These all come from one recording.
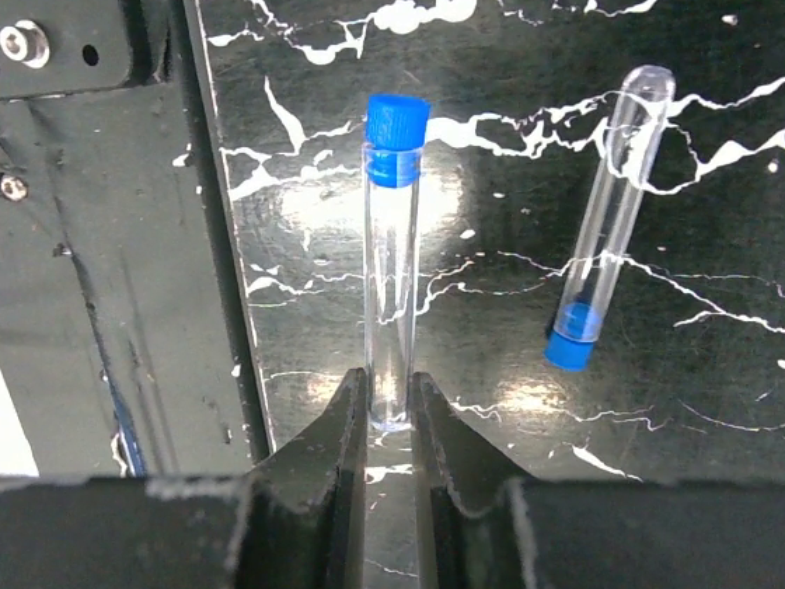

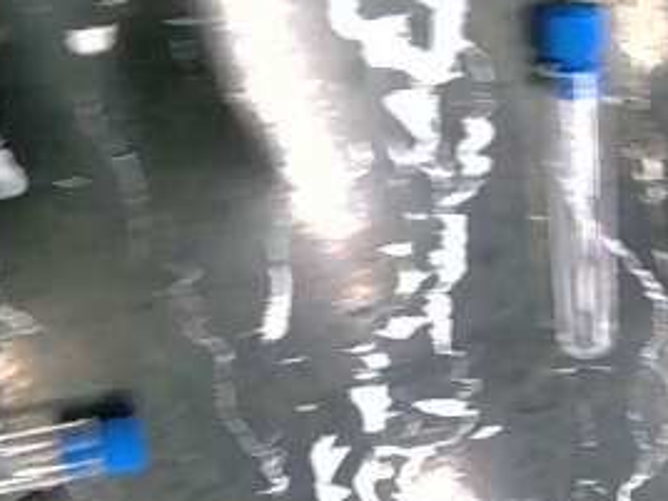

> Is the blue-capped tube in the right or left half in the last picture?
right
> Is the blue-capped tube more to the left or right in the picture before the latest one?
right
